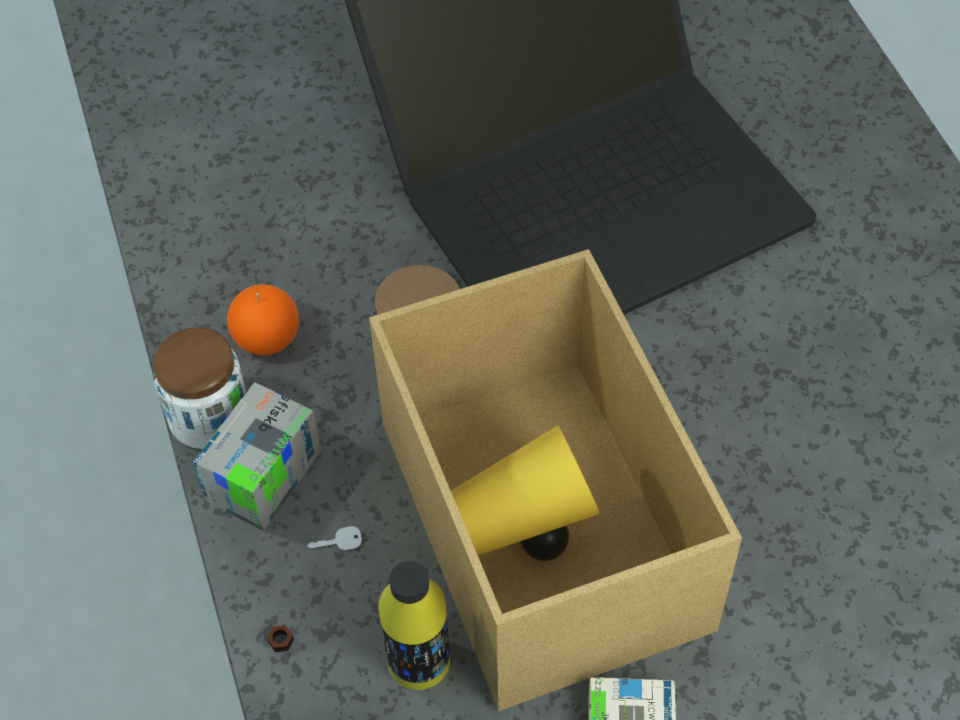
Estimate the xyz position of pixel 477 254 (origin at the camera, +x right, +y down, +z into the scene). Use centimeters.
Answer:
(-0.2, -10.5, 154.1)

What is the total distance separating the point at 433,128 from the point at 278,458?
41.1 cm

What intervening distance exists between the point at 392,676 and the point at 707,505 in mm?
306

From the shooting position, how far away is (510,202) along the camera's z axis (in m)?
1.576

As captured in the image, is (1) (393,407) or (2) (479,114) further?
(2) (479,114)

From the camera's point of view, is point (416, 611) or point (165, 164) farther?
point (165, 164)

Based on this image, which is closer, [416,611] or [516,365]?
[416,611]

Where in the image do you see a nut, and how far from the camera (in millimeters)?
(277, 632), 1323 millimeters

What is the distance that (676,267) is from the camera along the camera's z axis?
5.011 ft

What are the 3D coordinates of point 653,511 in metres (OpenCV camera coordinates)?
(0.154, 0.134, 1.376)

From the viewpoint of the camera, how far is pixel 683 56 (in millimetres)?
1663

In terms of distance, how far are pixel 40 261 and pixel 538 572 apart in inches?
57.08

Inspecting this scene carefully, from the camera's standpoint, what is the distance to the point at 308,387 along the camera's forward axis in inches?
57.86

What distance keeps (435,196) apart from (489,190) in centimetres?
5.6

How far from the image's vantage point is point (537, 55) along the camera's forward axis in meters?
1.592

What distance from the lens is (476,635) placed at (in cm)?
127.2

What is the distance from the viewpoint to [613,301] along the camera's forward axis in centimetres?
131.0

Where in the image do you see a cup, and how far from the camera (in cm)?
(525,495), 127.6 cm

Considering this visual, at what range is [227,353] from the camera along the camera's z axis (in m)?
1.374
